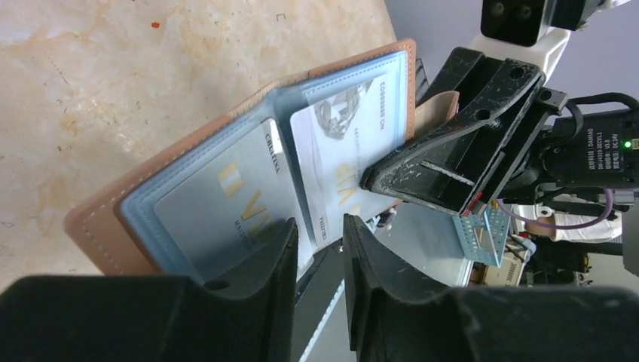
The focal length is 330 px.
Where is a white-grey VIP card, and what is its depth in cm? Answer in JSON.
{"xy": [233, 199], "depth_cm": 12.2}
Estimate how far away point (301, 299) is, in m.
0.386
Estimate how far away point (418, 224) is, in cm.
64.1
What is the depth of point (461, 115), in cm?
18.9
